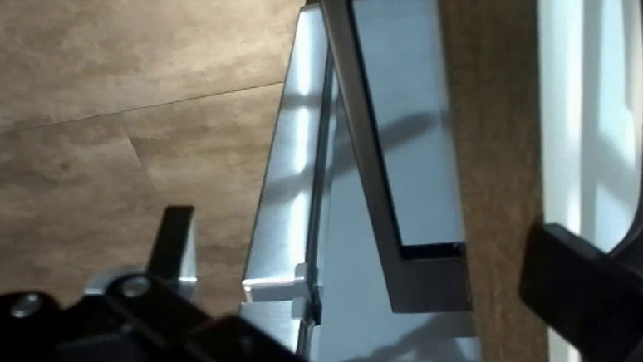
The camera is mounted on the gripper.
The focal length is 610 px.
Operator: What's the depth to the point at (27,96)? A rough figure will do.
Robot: about 111 centimeters
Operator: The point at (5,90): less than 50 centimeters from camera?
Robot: no
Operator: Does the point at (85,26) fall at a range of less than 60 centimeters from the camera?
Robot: no
